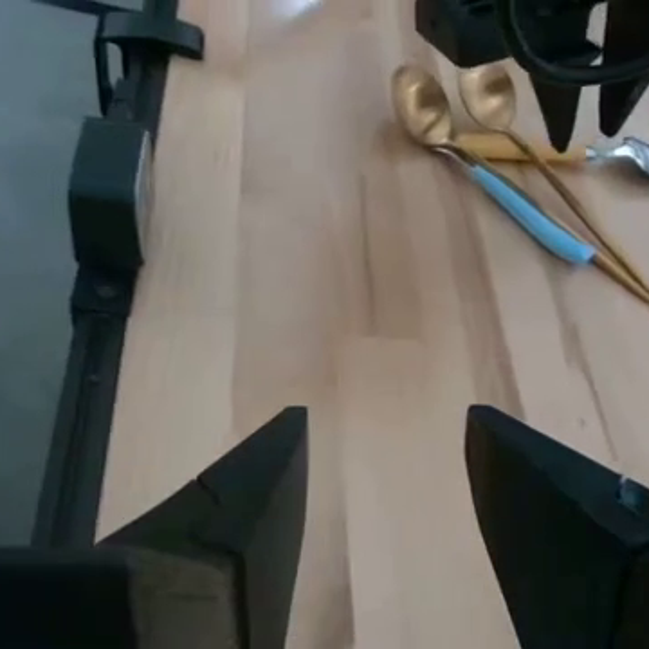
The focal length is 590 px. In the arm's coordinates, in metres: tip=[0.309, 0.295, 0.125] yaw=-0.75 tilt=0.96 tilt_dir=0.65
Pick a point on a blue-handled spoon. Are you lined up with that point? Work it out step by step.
Blue-handled spoon: pixel (534, 208)
Where the gripper would land if lowered straight down: (278, 560)
Offset right in the image ≈ 0.142 m
Offset up in the image ≈ 0.206 m
Image right, in the arm's axes = (cos(yaw), sin(yaw)) = (cos(-0.75), sin(-0.75)) = (0.732, -0.682)
Image up, in the arm's axes = (-sin(yaw), cos(yaw)) = (0.682, 0.732)
Move = offset right × image right + offset up × image up = 0.142 × (0.732, -0.682) + 0.206 × (0.682, 0.732) = (0.244, 0.054) m
Goal = tip + move = (0.309, 0.295) + (0.244, 0.054) = (0.553, 0.349) m
Distance to move = √(0.244² + 0.054²) = 0.250 m
Lined up (within 0.02 m)? 0.250 ≥ 0.02, so no
